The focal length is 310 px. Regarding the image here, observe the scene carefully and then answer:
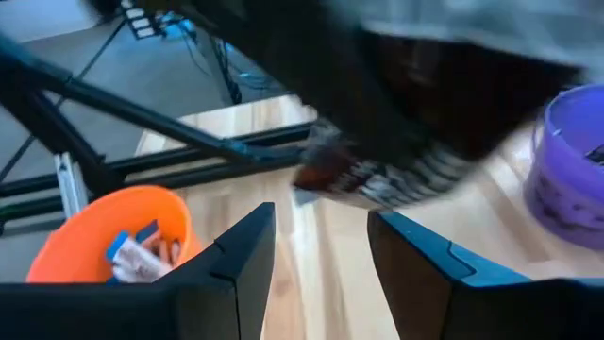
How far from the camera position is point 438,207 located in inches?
14.95

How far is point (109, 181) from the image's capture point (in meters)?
0.457

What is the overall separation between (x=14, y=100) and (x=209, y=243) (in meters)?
0.274

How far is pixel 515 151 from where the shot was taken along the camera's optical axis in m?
0.417

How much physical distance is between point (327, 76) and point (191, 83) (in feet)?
8.561

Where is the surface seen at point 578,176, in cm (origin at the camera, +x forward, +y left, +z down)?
(26.7, -24.3, 0.6)

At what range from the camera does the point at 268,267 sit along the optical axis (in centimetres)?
9.1

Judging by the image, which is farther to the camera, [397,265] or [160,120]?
[160,120]

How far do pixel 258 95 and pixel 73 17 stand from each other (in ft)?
11.178

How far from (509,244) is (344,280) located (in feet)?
0.605

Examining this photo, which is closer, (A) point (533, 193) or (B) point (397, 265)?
(B) point (397, 265)

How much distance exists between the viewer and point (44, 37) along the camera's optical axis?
3824 millimetres

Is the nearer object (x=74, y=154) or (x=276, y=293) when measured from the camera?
(x=276, y=293)

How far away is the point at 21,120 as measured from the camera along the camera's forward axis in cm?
36.3

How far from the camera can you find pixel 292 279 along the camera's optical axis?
350 millimetres

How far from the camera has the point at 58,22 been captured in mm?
3689

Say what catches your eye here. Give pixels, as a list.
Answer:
- candy (377, 179)

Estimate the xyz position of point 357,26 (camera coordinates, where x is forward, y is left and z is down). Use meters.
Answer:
(0.047, -0.009, -0.022)
